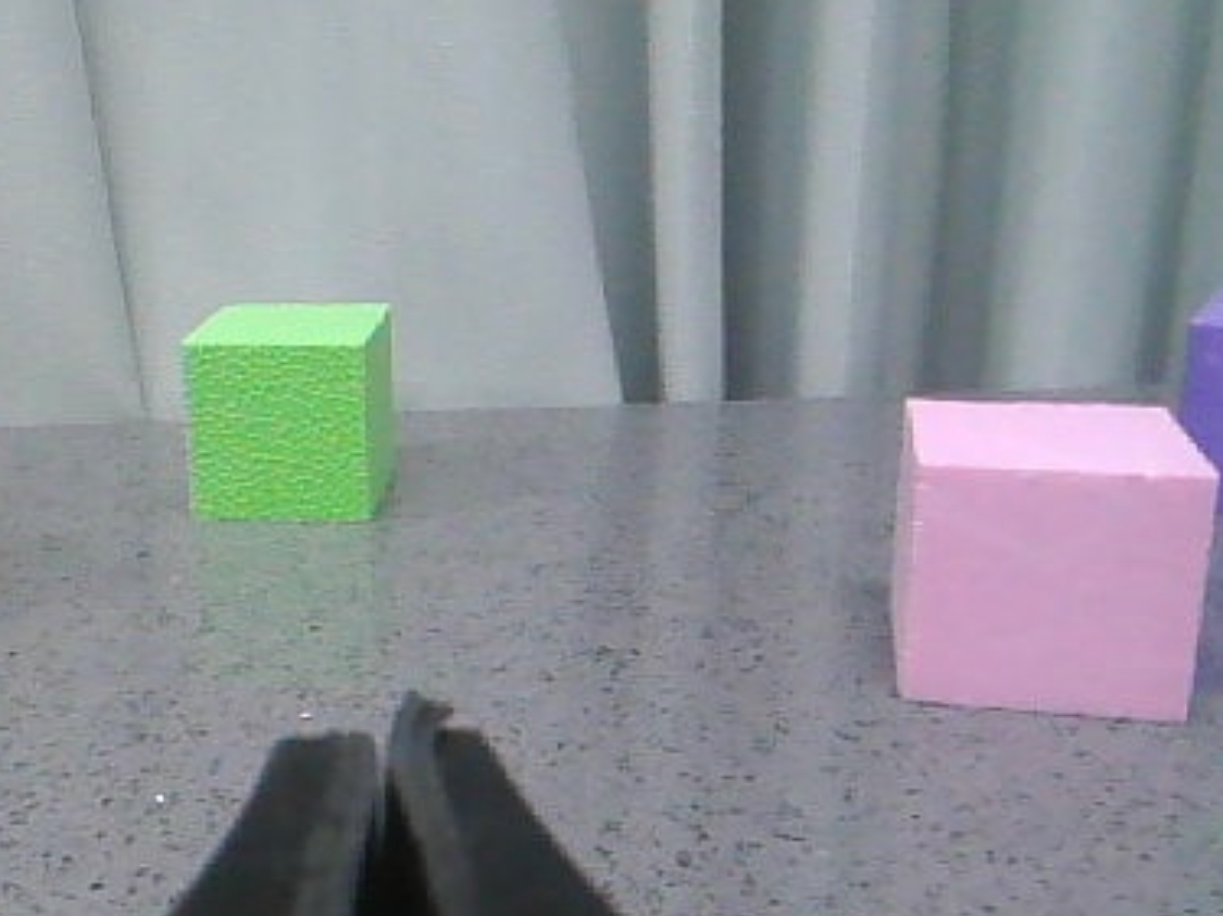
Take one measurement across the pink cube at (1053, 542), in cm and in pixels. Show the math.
True size ≈ 7.7 cm
Edges: (1041, 708), (1064, 405)
Apparent size = √((1064 − 1041)² + (708 − 405)²) = 304 px
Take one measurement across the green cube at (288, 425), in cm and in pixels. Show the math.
True size ≈ 7.4 cm
Edges: (288, 304), (288, 519)
Apparent size = 519 − 304 = 215 px
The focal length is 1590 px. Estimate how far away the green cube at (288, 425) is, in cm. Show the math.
Distance from the camera = focal length × true size / apparent size = 1590 × 7.4 / 215 = 54.7 cm
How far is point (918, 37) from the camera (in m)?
0.651
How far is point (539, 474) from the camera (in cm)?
56.5
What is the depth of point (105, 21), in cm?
62.7
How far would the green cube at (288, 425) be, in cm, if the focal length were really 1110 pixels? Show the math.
Distance from the camera = focal length × true size / apparent size = 1110 × 7.4 / 215 = 38.2 cm
